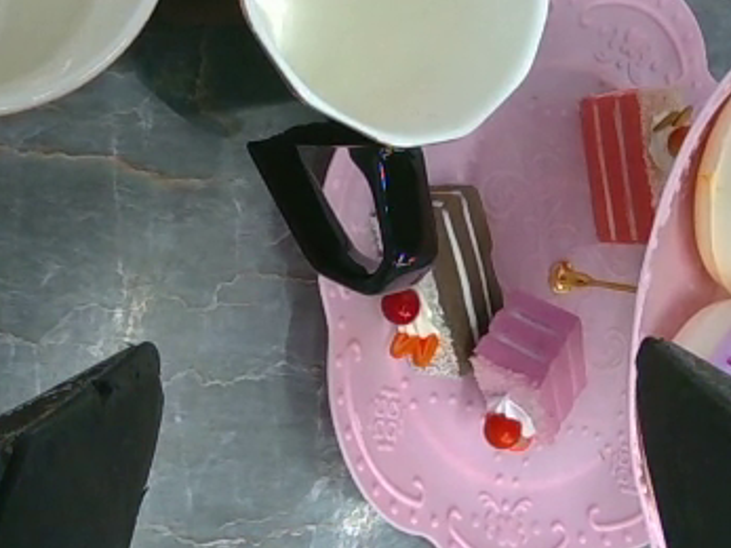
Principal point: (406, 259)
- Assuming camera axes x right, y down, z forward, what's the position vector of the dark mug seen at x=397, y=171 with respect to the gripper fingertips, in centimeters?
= (0.0, -4.0, 4.4)
